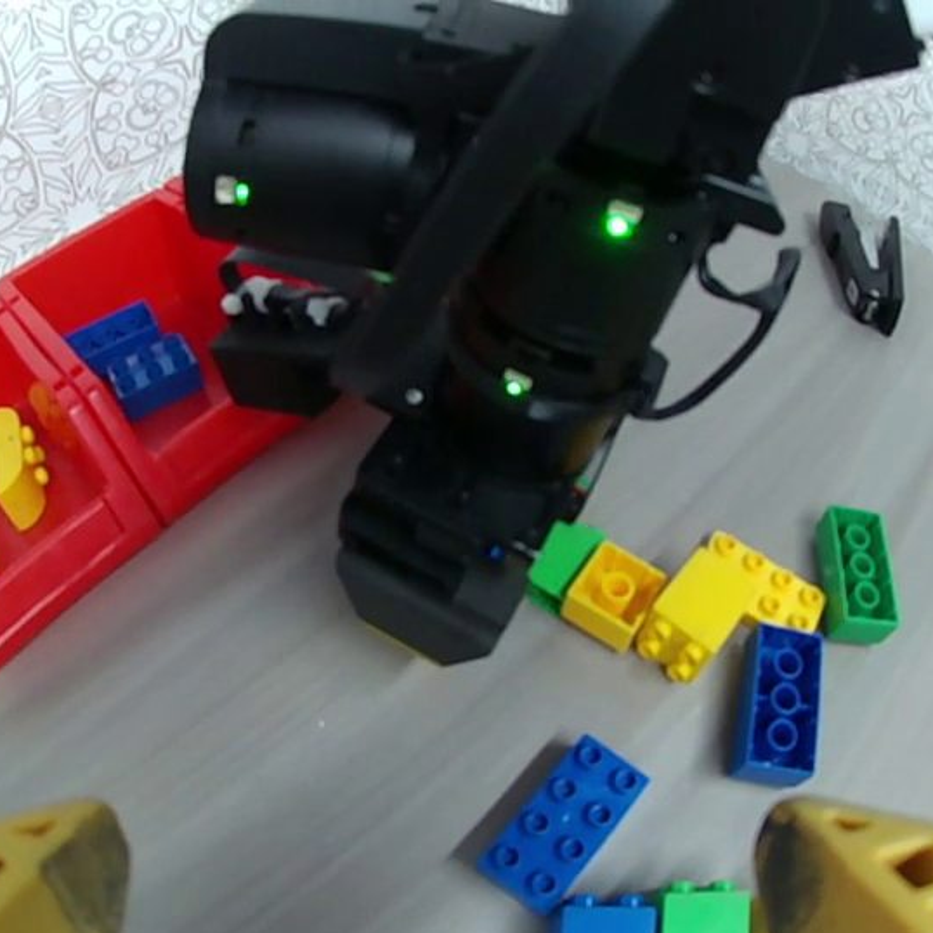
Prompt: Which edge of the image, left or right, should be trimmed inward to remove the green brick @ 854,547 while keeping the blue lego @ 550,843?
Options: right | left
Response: right

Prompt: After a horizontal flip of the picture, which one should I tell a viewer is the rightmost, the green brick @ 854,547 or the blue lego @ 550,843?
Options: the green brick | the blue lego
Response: the blue lego

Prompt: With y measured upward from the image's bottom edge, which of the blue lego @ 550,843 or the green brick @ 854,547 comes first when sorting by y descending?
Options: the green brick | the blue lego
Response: the green brick

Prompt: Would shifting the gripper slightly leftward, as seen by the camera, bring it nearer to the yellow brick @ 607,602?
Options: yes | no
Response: no

